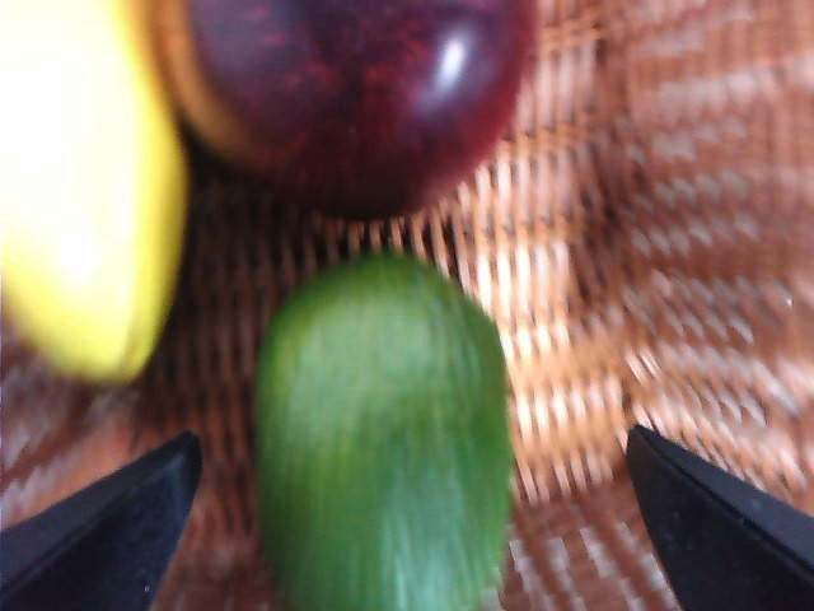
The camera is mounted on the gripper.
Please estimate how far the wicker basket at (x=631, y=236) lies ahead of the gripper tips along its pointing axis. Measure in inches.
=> Roughly 1.4 in
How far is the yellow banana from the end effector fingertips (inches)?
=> Roughly 3.3 in
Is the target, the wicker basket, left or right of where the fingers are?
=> Right
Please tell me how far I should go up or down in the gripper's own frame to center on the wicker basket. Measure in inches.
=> 1.4 in up
